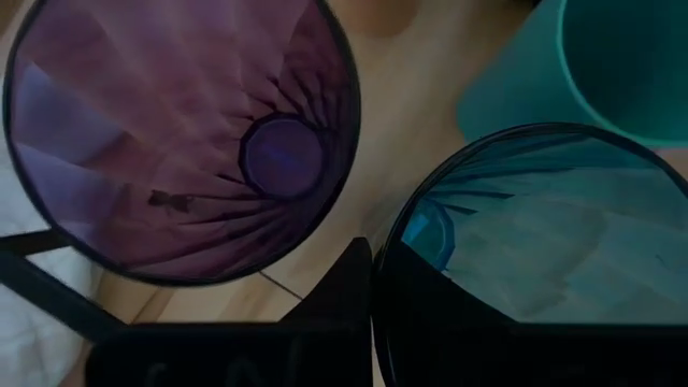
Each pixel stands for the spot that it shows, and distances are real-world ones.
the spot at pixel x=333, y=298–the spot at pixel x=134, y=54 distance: 103 mm
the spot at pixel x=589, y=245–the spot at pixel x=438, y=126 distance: 141 mm
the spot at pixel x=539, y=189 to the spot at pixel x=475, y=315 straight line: 87 mm
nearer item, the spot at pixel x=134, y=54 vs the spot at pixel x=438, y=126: the spot at pixel x=134, y=54
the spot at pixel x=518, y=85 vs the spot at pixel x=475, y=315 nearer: the spot at pixel x=475, y=315
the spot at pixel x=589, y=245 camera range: 124 mm
